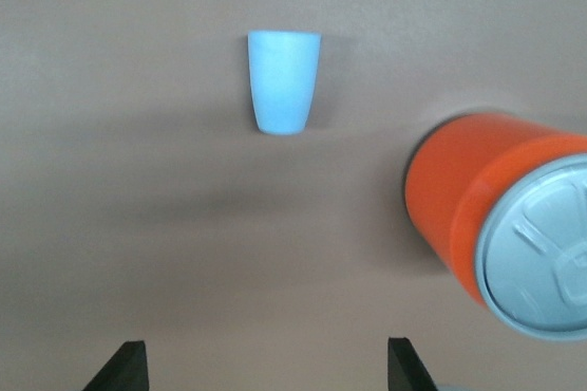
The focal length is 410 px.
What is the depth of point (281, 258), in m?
0.555
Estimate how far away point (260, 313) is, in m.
0.582
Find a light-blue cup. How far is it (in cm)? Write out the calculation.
Location: (284, 56)
Edges: (284, 31), (284, 134)
Apparent size = 134 - 31 = 103 px
Physical size ≈ 10.8 cm
Distance = focal length * physical size / apparent size = 410 * 10.8 / 103 = 43.0 cm
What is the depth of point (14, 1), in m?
0.462
